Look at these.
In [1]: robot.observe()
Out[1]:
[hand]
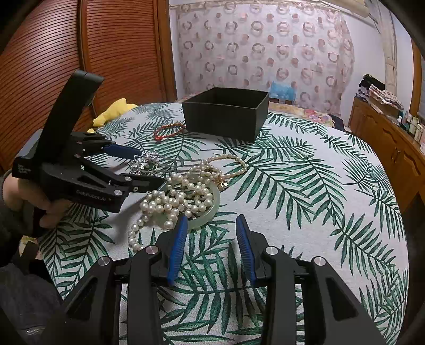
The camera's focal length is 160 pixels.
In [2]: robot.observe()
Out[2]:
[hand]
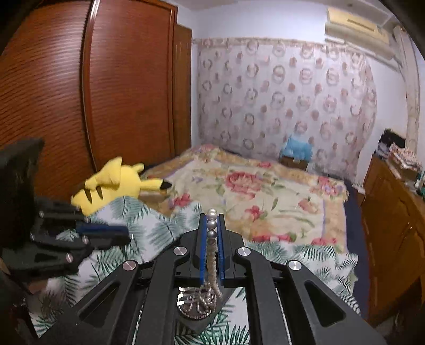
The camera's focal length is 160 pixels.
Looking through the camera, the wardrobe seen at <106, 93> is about 73 centimetres away.
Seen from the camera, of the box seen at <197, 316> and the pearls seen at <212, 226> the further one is the box.
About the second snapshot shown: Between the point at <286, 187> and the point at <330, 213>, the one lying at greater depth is the point at <286, 187>.
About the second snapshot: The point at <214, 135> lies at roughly 225 centimetres from the camera.
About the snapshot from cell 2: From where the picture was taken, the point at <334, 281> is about 35 centimetres away.
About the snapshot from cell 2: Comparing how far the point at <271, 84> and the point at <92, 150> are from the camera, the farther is the point at <271, 84>.
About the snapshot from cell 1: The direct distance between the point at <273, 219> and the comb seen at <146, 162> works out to 17 centimetres.
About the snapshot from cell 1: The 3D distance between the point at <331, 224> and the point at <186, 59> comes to 249 centimetres.
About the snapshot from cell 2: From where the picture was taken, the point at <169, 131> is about 132 centimetres away.
